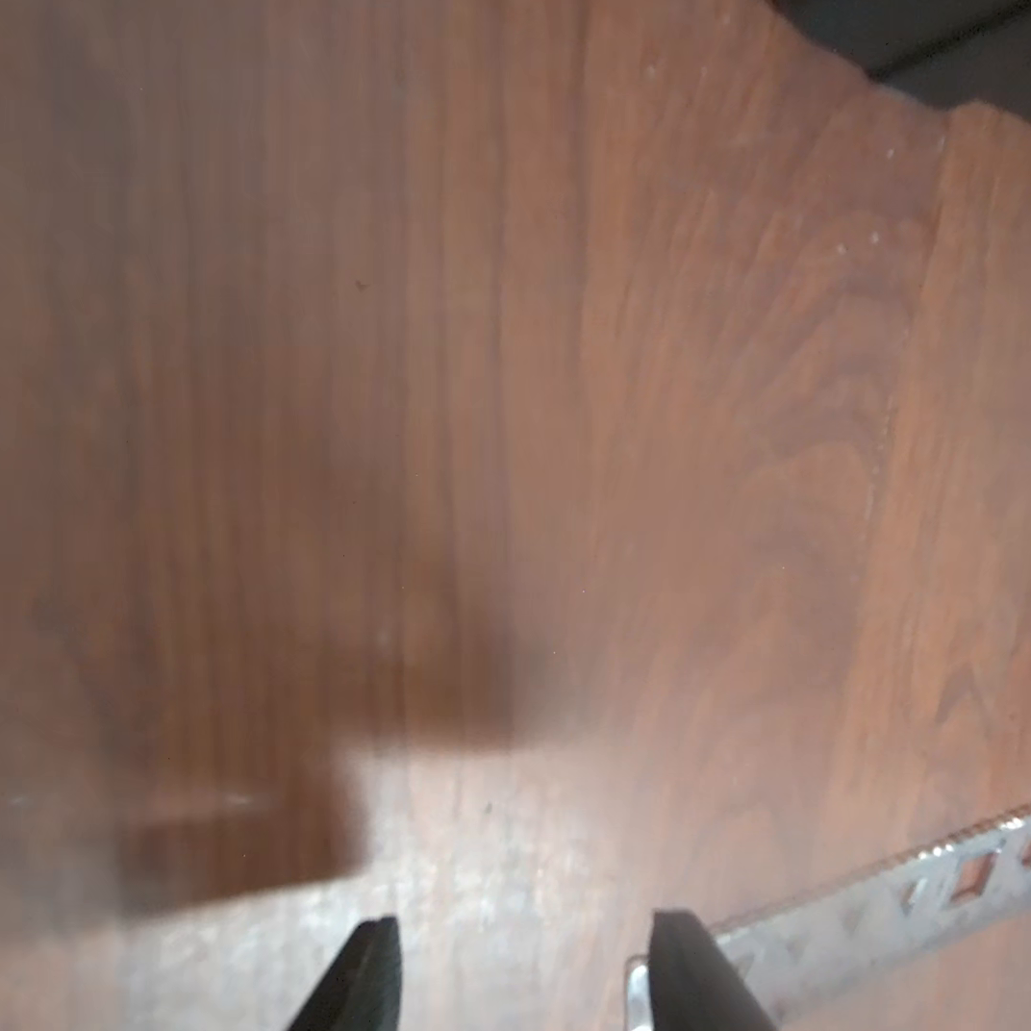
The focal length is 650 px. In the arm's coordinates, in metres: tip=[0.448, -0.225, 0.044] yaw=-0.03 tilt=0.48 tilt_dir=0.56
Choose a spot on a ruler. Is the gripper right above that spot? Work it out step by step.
Ruler: pixel (805, 948)
Going straight down, the gripper lands at: (481, 832)
Offset right in the image ≈ 0.084 m
Offset up in the image ≈ -0.054 m
Image right, in the arm's axes = (cos(yaw), sin(yaw)) = (cos(-0.03), sin(-0.03)) = (1.000, -0.030)
Image up, in the arm's axes = (-sin(yaw), cos(yaw)) = (0.030, 1.000)
Move = offset right × image right + offset up × image up = 0.084 × (1.000, -0.030) + (-0.054) × (0.030, 1.000) = (0.082, -0.057) m
Target = tip + move = (0.448, -0.225) + (0.082, -0.057) = (0.530, -0.282) m
Distance to move = √(0.082² + (-0.057)²) = 0.100 m
Lined up (within 0.02 m)? 0.100 ≥ 0.02, so no
